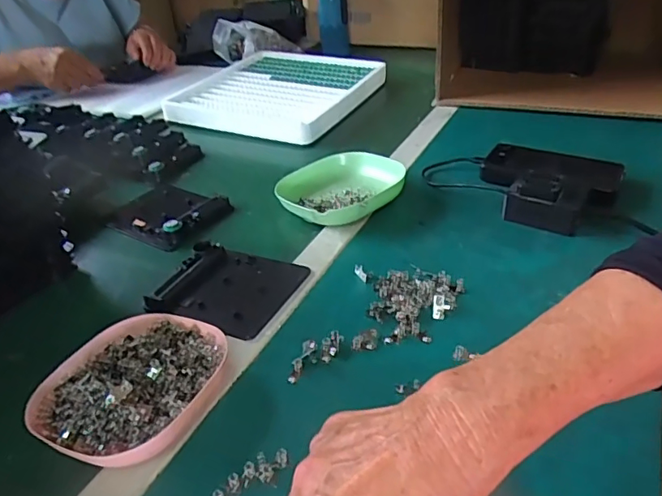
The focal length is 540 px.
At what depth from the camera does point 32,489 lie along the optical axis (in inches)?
14.64

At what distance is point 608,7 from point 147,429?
3.252ft

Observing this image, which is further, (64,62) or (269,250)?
(64,62)

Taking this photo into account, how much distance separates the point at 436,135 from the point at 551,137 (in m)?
0.18

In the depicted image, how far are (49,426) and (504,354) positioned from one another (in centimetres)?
31.7

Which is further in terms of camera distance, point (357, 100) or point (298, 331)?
point (357, 100)

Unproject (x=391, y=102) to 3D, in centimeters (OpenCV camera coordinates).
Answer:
(11.3, -27.1, 99.7)

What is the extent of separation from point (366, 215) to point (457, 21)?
0.60 metres

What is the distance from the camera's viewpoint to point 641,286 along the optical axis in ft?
0.88

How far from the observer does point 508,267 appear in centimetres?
52.9

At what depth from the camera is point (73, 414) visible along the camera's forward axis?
1.247ft

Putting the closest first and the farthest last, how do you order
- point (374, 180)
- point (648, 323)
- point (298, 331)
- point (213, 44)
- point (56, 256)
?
point (648, 323)
point (298, 331)
point (56, 256)
point (374, 180)
point (213, 44)

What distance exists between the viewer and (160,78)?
1.01 m

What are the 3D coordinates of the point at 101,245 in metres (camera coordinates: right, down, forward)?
(-0.265, -0.003, 0.616)

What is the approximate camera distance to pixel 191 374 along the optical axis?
0.42 metres

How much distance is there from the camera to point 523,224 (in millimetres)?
585

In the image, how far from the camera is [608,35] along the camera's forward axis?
3.194 ft

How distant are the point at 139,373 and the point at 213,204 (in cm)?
28.9

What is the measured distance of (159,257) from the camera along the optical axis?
0.58 meters

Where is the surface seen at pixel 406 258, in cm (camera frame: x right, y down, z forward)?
(7.6, 1.1, 54.1)

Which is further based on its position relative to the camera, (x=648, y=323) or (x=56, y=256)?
(x=56, y=256)

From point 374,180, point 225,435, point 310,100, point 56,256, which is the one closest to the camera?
point 225,435

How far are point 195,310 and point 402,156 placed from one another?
380 millimetres
